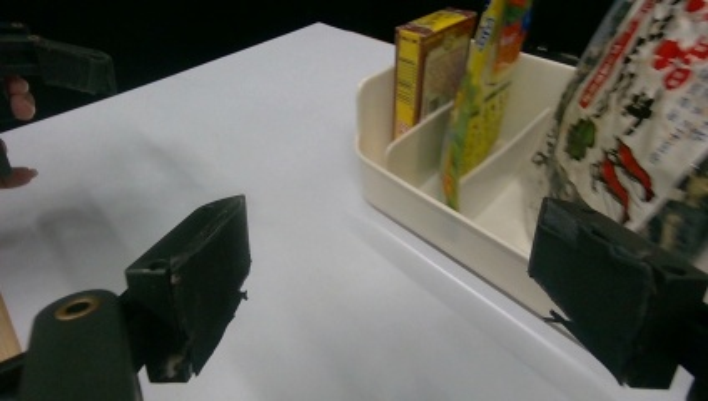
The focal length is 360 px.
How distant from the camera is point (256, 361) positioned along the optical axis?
20.3 centimetres

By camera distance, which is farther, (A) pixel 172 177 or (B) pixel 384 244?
(A) pixel 172 177

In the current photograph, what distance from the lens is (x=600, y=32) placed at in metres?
0.229

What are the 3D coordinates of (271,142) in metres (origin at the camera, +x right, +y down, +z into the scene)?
(-0.081, -0.056, 0.358)

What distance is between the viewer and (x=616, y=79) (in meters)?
0.192

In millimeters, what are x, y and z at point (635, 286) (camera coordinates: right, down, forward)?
(49, 15, 63)

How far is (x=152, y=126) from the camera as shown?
0.386 meters

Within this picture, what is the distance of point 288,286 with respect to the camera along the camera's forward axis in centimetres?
23.8

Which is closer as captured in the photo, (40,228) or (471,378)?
(471,378)

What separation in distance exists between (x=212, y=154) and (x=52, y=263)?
149 millimetres

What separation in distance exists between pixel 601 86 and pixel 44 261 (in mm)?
383

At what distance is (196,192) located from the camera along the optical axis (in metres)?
0.307

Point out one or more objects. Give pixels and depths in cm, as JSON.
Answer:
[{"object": "tray", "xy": [434, 208], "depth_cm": 22.3}]

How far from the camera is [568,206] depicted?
8.2 cm

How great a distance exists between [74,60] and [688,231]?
1.066 ft

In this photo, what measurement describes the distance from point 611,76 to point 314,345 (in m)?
0.224

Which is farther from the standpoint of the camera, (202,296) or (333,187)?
(333,187)

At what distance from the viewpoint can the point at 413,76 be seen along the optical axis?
0.239m
